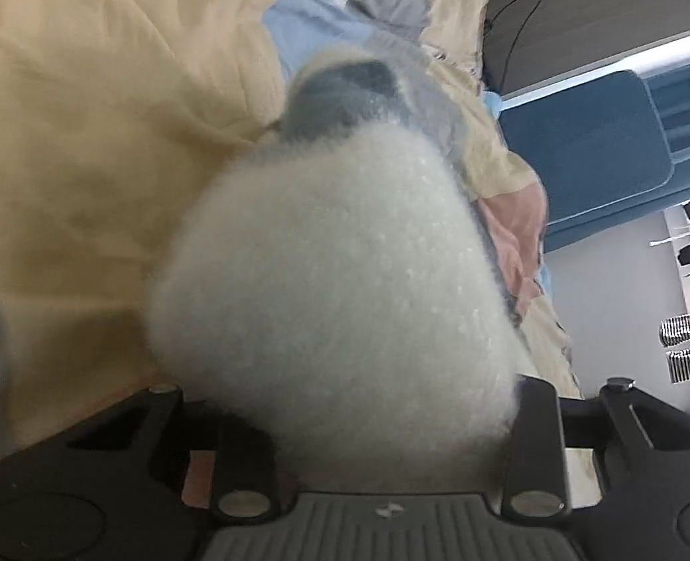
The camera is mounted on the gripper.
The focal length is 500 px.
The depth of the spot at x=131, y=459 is 2.8 in.
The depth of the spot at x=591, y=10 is 43.6 in.
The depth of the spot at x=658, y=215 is 73.5 in.
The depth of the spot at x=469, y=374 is 3.4 in.
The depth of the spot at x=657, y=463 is 2.5 in.
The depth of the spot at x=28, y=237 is 5.2 in.
